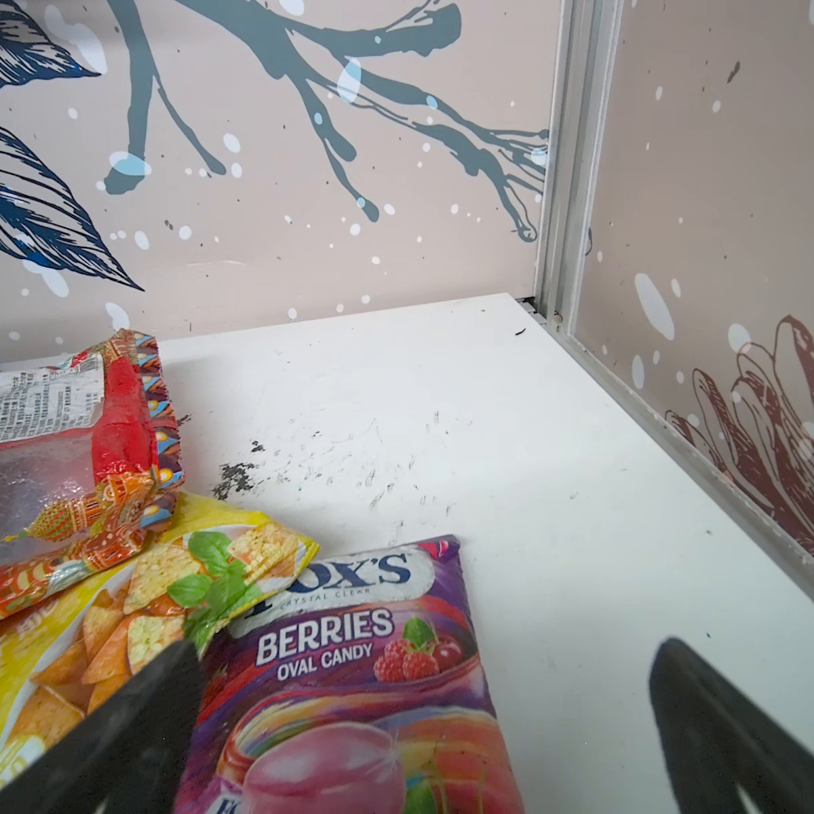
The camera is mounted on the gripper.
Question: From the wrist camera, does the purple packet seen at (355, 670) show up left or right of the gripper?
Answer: Left

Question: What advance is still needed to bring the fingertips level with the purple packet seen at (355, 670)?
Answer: ~4.6 cm

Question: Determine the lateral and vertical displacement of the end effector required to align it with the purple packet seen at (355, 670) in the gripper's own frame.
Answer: Left: 2.5 cm, down: 7.1 cm

